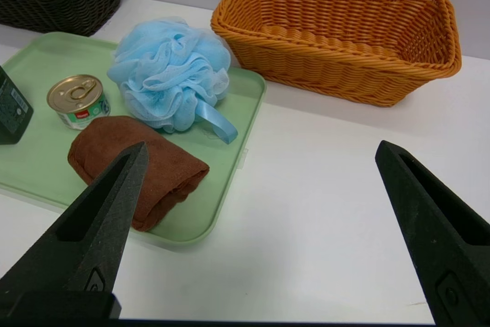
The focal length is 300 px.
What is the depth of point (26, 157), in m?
0.346
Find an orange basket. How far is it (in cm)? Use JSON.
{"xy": [403, 36], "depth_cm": 44.2}
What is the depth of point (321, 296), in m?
0.264
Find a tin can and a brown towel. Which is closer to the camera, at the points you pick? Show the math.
Tin can: pixel (77, 98), depth ≈ 35.3 cm
Brown towel: pixel (176, 170), depth ≈ 27.8 cm
Compare the depths: 27.8 < 35.3
Closer: brown towel
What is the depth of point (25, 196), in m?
0.319
